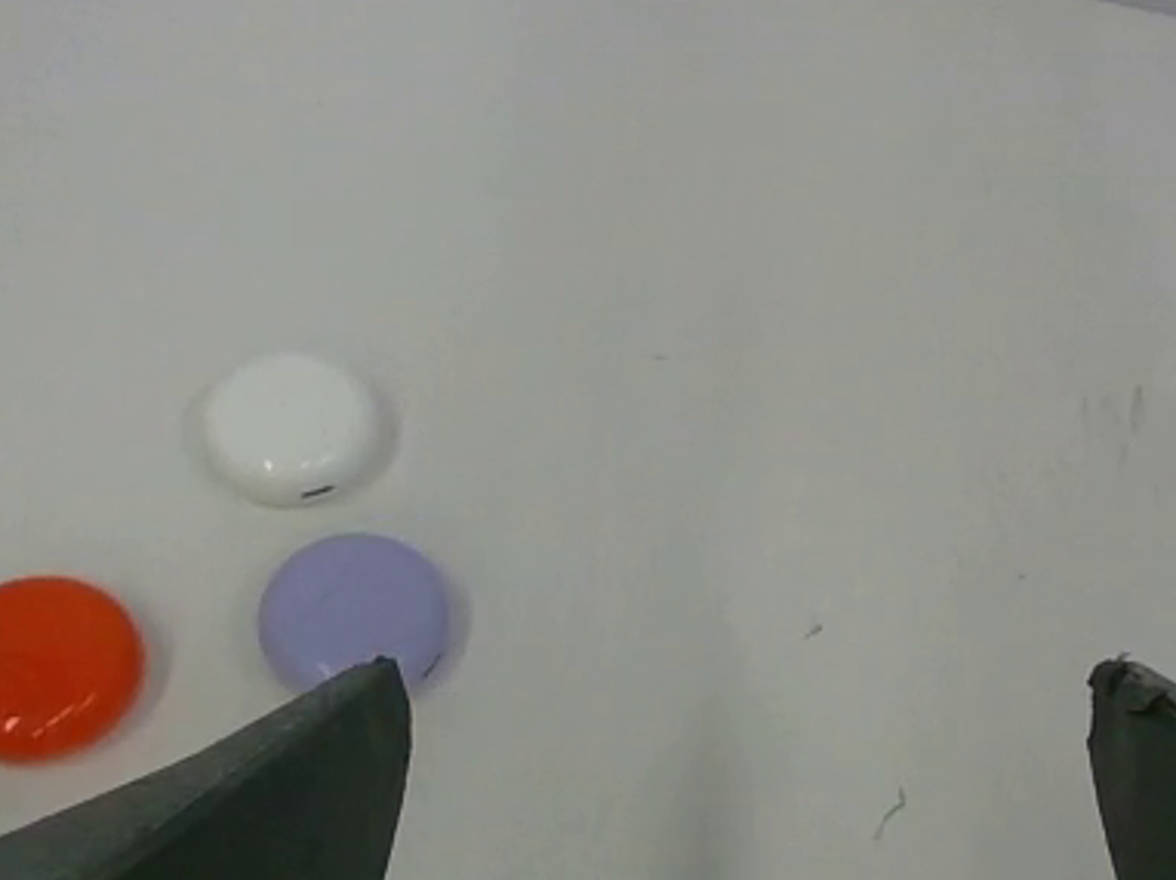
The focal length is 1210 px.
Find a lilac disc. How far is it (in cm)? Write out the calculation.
Location: (352, 598)
Endpoints: (259, 612), (447, 607)
Size in pixels = sqrt((447 - 259)^2 + (612 - 607)^2) = 188 px
Physical size ≈ 4.8 cm
Distance from the camera = focal length * physical size / size in pixels = 1210 * 4.8 / 188 = 30.9 cm
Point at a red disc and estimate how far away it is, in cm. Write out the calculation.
Location: (32, 675)
Endpoints: (32, 580), (32, 761)
Size in pixels = 761 - 580 = 181 px
Physical size ≈ 4.6 cm
Distance from the camera = focal length * physical size / size in pixels = 1210 * 4.6 / 181 = 30.8 cm
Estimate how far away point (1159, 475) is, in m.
0.41
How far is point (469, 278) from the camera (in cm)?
40.1
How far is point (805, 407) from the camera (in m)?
0.40
